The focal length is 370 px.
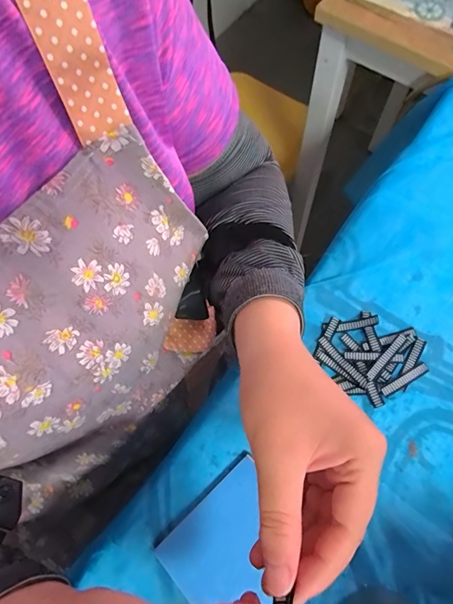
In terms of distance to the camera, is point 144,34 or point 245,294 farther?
point 245,294

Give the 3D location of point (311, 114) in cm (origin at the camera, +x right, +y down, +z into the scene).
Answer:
(15.3, -33.7, 66.5)

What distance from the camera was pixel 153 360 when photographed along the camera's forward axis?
0.29m

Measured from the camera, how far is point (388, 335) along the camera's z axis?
1.113ft

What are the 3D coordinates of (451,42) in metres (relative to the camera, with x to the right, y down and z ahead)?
(0.287, -0.330, 0.469)

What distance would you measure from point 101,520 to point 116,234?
16.05 inches

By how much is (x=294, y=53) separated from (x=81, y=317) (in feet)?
6.27

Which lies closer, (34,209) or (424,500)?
(34,209)

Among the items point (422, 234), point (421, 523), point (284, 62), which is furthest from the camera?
point (284, 62)

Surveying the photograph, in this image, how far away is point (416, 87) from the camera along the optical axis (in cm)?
52.0

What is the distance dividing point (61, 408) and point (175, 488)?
0.12m

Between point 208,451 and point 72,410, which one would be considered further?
point 208,451

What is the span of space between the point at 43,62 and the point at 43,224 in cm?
7.6

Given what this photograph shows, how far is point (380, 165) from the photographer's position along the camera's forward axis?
142.8 centimetres

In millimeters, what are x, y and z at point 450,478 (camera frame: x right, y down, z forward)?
(182, 143, 296)

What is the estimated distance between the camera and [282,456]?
7.34 inches

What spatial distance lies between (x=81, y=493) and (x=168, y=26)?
0.44m

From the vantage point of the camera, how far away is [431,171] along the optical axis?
0.40 meters

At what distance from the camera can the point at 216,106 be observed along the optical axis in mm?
279

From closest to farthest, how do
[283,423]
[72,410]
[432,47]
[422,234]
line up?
[283,423]
[72,410]
[422,234]
[432,47]

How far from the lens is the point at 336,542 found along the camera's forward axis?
0.17m

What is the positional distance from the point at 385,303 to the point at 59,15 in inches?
12.51

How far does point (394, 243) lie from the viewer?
362 millimetres
